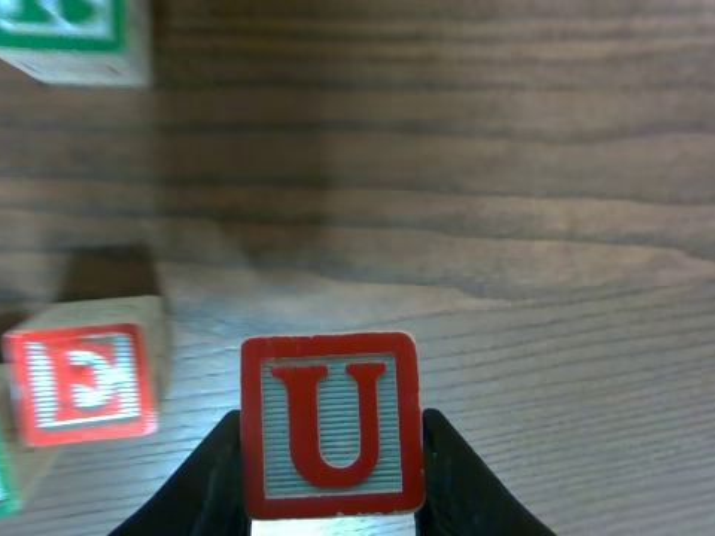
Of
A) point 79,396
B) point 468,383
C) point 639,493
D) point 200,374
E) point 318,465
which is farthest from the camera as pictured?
point 639,493

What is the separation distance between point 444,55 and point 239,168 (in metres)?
0.071

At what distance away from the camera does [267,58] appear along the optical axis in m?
0.137

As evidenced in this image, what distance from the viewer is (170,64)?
0.131 m

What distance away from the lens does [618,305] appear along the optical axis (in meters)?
0.177

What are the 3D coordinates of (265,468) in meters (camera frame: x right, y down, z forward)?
(-0.015, 0.032, 0.077)

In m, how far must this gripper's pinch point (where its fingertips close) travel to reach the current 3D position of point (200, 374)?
0.065

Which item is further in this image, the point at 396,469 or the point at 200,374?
the point at 200,374

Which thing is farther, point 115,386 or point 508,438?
point 508,438

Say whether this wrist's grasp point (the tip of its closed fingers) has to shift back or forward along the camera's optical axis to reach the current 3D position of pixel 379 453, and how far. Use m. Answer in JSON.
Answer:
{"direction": "back", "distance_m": 0.017}

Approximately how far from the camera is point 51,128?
12.6 cm

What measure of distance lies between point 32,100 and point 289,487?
0.121 m

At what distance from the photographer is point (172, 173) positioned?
13.5 centimetres

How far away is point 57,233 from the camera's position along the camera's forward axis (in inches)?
5.12

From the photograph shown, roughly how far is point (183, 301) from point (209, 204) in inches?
1.17

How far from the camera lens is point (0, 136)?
123 mm

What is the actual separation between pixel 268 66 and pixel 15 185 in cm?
7.8

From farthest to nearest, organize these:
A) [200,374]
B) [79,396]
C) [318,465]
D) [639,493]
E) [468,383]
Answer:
1. [639,493]
2. [468,383]
3. [200,374]
4. [79,396]
5. [318,465]

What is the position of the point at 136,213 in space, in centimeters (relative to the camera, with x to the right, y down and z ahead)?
(-6.3, -1.6, 13.4)

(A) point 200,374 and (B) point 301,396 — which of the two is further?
(A) point 200,374

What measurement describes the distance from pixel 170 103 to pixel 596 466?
0.194 m

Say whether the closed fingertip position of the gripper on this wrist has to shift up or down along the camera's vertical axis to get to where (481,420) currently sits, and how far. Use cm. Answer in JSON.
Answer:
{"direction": "down", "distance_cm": 1.9}

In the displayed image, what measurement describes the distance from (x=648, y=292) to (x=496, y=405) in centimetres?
6.8

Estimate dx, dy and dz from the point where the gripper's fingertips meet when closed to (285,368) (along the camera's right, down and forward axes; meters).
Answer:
(-0.004, -0.017, -0.015)

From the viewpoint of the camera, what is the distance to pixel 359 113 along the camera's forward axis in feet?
0.478

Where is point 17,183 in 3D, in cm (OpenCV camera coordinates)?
(-9.4, -2.3, 12.6)

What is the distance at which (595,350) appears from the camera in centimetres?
17.8
